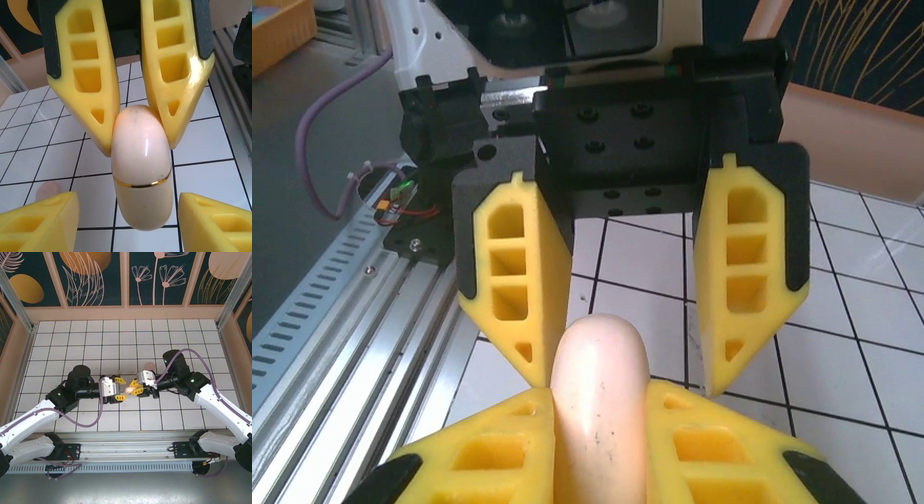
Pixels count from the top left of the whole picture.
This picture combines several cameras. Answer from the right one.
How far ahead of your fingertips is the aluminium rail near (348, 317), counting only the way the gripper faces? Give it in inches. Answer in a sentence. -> Counting only the direction the gripper points, the aluminium rail near (348, 317) is ahead of the jaw tips by 9.4 inches.
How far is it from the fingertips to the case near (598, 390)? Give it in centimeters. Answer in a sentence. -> The separation between the fingertips and the case near (598, 390) measures 1.3 centimeters.
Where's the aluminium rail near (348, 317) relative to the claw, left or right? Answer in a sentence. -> Horizontally, the aluminium rail near (348, 317) is offset from the gripper to the left.
